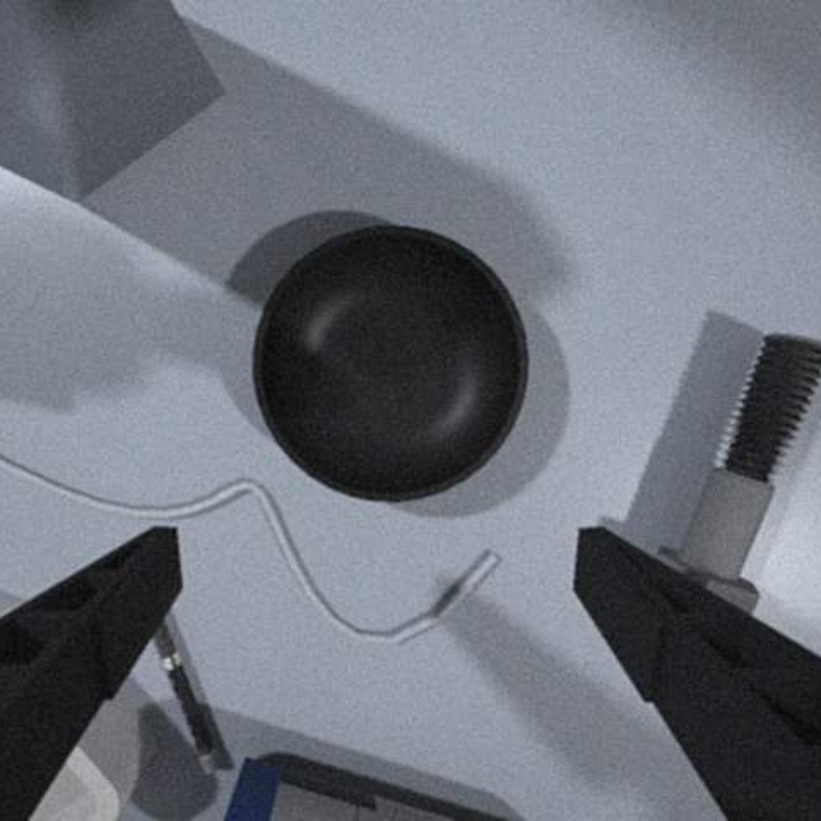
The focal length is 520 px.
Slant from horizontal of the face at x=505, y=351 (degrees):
60
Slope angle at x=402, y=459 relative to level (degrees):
41
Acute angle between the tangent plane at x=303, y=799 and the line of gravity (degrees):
0
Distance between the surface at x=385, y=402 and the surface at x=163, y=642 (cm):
12.8
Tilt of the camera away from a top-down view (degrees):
7
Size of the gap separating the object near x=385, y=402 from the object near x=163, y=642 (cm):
8.4
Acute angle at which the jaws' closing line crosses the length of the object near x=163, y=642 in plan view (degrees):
72
